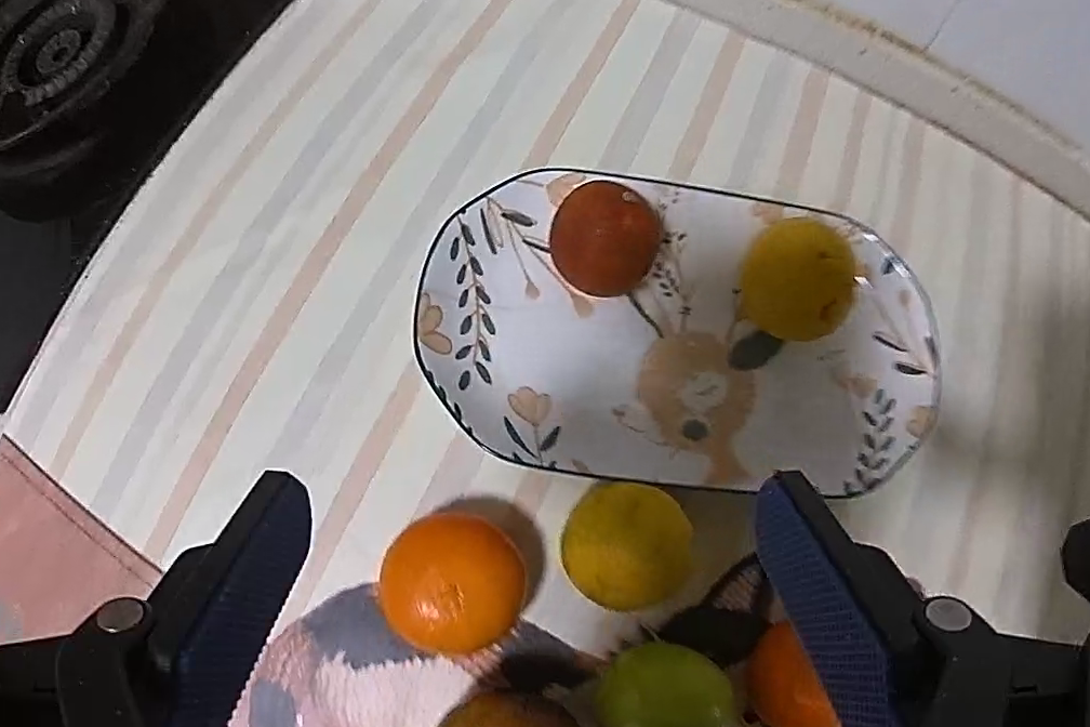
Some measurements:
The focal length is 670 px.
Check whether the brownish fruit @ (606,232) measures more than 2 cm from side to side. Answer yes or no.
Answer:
yes
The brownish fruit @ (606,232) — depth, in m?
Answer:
approx. 0.30 m
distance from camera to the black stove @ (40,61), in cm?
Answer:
approx. 40 cm
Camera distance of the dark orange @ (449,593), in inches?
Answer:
approx. 10 in
